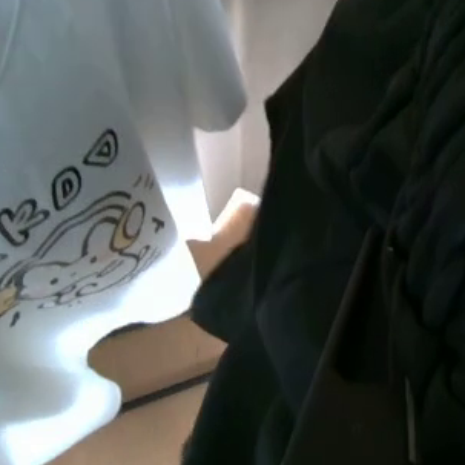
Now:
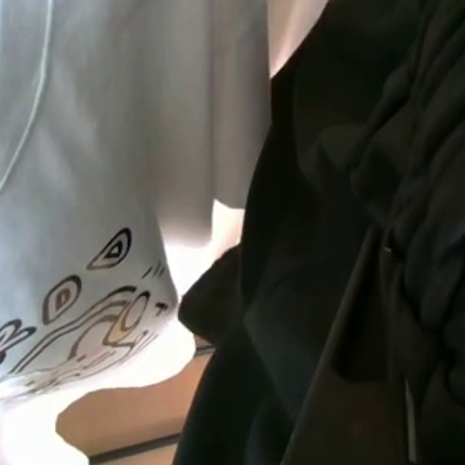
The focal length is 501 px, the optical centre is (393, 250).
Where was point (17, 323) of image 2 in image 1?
[33, 203]
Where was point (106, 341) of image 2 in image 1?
[113, 246]
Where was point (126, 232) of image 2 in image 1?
[112, 133]
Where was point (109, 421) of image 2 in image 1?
[140, 368]
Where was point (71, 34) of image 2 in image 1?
out of view
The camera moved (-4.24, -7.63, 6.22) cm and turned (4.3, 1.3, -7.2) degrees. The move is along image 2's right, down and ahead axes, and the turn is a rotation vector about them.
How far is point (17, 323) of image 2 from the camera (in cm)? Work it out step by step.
Match in image 1: (33, 203)
Lens distortion: too large to triangulate
Depth by eye ≈ 26.5 cm
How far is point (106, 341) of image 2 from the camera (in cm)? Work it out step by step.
Match in image 1: (113, 246)
Lens distortion: small
With the camera's turn undone = (113, 246) rotated by (-4.3, -1.3, 7.2) degrees = (98, 247)
Parallax in y = 247 − 341 = -94 px
Pixels from centre = 247 − 250 = -3 px
Depth = (focal length × move down − pixels from centre × move ahead) / parallax = (501 × (-7.63) − (-3) × 6.22) / (-94) = (-3822.63 − (-18.66)) / (-94) = -3803.97 / (-94) = 40.5 cm
